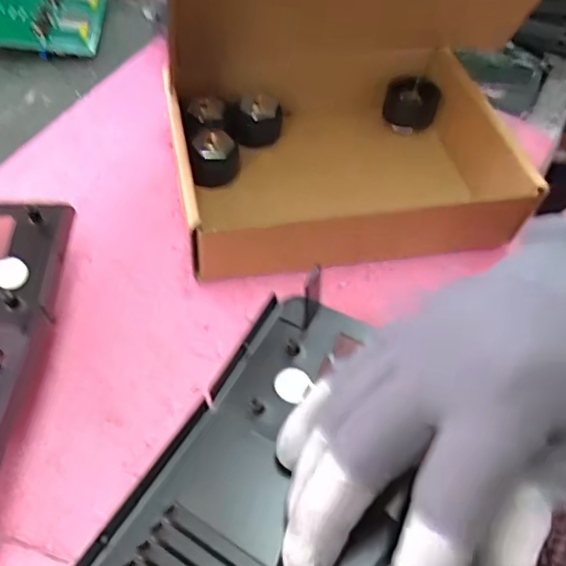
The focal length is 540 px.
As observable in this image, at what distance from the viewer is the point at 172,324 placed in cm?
25.8

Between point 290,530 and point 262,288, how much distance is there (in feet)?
0.427

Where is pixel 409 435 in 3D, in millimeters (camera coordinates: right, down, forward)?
(38, 47, 171)

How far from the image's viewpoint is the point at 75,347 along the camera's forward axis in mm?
243

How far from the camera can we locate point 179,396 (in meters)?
0.236

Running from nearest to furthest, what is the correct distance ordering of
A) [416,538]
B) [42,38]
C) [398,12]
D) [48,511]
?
[416,538]
[48,511]
[398,12]
[42,38]

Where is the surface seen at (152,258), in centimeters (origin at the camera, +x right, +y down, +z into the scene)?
(-7.0, -1.3, 28.1)

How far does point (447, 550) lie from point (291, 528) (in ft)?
0.154

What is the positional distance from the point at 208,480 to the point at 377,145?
0.791ft

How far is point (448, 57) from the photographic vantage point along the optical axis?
13.44 inches

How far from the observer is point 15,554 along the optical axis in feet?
0.613

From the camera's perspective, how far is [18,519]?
19.5 cm

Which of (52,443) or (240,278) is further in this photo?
(240,278)

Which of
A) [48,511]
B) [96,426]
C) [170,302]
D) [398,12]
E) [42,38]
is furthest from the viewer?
[42,38]

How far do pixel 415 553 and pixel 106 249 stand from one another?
0.670ft

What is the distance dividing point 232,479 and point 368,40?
0.963 ft

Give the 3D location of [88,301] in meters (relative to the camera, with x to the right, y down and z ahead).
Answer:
(-0.098, 0.010, 0.260)

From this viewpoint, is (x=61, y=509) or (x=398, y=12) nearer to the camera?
(x=61, y=509)

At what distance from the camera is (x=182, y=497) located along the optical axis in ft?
0.677

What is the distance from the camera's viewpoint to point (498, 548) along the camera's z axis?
16.7cm

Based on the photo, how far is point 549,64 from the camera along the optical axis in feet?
1.436

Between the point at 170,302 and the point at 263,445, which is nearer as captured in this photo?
the point at 263,445

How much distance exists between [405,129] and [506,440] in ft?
0.798
